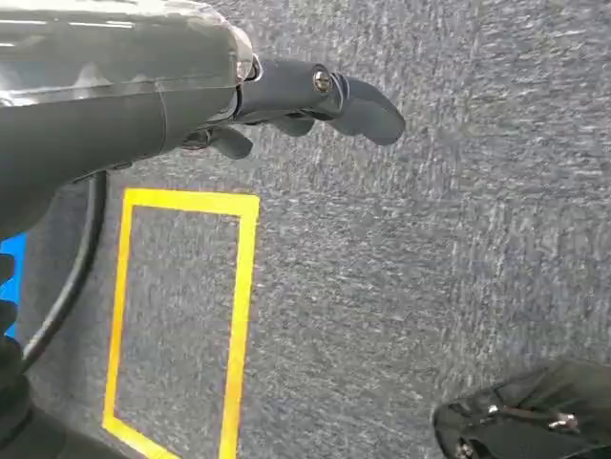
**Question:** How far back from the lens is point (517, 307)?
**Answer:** It's 0.336 m away.

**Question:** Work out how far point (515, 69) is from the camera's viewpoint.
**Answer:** The camera is 0.351 m from point (515, 69).

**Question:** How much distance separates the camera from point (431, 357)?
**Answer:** Roughly 0.372 m.

